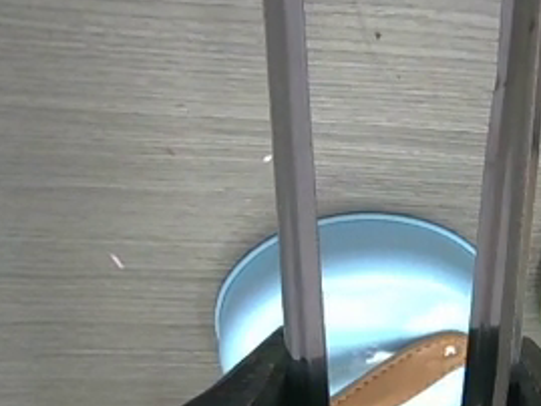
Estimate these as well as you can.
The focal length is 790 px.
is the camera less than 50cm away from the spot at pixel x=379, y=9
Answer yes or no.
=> Yes
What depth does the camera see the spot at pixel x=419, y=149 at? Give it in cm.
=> Around 26cm
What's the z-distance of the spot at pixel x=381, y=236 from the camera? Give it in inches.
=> Around 10in
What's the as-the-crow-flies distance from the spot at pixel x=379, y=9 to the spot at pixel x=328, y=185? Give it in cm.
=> Around 6cm
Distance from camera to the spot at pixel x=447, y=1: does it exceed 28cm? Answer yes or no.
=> No
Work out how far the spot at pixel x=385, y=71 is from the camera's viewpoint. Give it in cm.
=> Around 24cm
